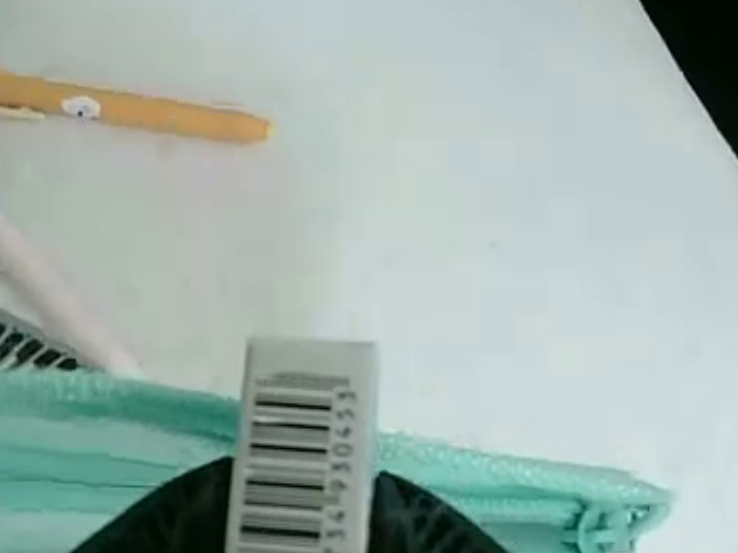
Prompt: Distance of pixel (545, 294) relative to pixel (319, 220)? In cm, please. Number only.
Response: 11.2

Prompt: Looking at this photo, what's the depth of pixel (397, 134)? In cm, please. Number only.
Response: 40.7

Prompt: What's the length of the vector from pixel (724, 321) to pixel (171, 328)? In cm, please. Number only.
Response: 27.5

